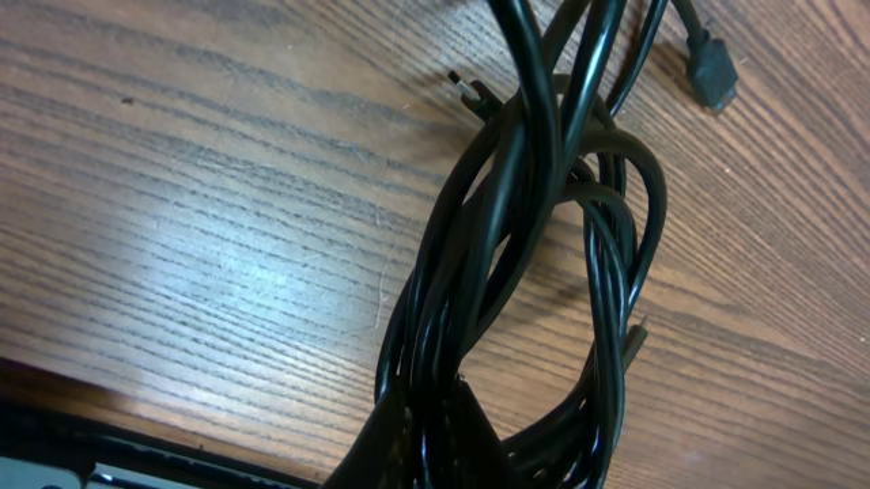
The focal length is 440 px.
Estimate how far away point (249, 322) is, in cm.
19.6
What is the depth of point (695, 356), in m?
0.239
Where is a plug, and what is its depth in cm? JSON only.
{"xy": [711, 67], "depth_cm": 16.8}
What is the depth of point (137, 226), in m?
0.171
